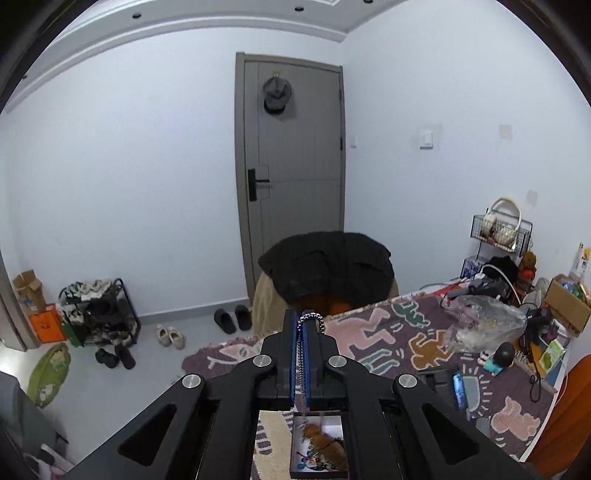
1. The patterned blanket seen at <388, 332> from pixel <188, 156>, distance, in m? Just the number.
1.519
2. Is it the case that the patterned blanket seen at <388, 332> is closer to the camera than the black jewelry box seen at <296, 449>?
no
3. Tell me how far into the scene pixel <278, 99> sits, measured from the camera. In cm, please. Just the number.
126.8
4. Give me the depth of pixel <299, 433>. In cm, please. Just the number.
31.2
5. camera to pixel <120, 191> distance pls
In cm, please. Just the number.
117.5
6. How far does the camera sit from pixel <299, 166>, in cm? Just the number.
162.4
